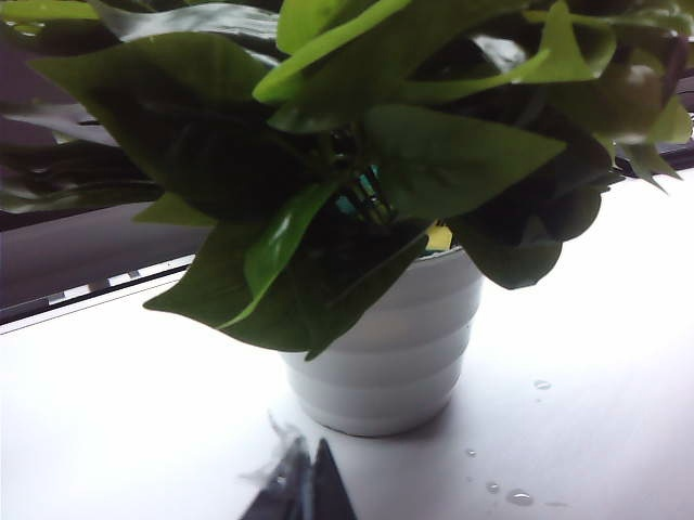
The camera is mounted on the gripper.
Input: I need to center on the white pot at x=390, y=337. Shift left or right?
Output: right
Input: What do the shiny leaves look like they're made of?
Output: Probably plastic or fabric
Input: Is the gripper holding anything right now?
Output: No, it looks empty
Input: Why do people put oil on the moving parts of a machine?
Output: Oil reduces friction so the parts move smoothly and wear down more slowly.
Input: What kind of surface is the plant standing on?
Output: A smooth white surface
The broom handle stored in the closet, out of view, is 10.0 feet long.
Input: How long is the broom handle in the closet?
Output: 10.0 feet
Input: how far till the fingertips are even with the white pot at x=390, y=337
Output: 5.6 inches
